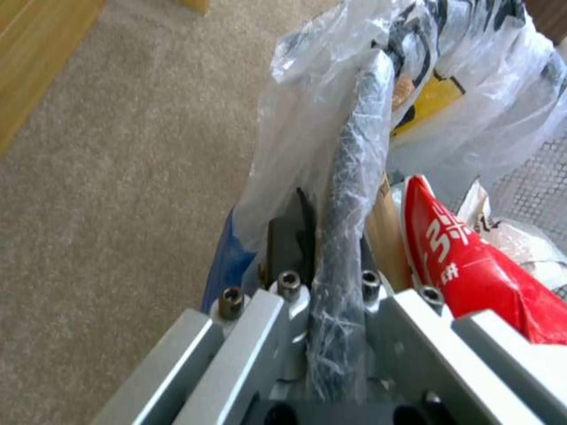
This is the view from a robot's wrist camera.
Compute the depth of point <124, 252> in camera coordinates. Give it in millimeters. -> Close to 374 millimeters.
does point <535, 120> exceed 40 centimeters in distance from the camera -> nope
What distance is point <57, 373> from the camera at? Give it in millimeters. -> About 313 millimeters from the camera.
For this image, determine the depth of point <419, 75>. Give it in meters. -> Looks like 0.12 meters.
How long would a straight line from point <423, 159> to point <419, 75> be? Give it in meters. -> About 0.07 meters.
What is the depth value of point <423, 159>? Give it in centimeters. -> Around 18 centimeters.
